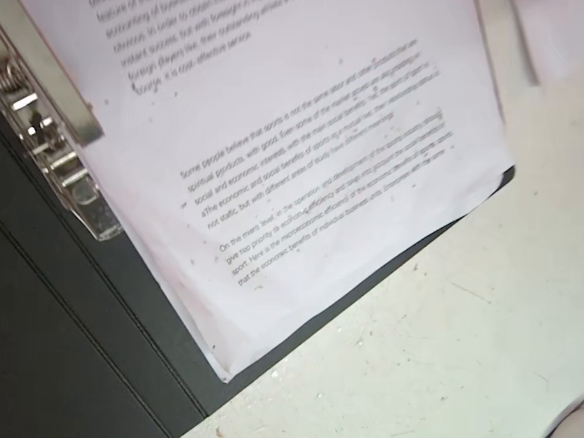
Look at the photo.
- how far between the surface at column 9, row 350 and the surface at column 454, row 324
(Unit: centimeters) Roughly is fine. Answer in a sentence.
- Going straight from the surface at column 9, row 350 to the surface at column 454, row 324 covers 26 cm.
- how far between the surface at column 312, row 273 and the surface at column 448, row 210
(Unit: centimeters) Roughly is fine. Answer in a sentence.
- Going straight from the surface at column 312, row 273 to the surface at column 448, row 210 covers 9 cm.
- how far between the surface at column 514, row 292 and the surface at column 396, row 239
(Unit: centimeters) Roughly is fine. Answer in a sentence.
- Going straight from the surface at column 514, row 292 to the surface at column 396, row 239 covers 12 cm.
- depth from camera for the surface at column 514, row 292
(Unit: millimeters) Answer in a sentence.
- The surface at column 514, row 292 appears at a camera distance of 307 mm.
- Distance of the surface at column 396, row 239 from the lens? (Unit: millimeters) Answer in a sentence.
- From the lens, the surface at column 396, row 239 is about 252 mm away.
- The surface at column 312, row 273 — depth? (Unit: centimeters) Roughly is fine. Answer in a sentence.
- In this image, the depth of the surface at column 312, row 273 is roughly 23 cm.
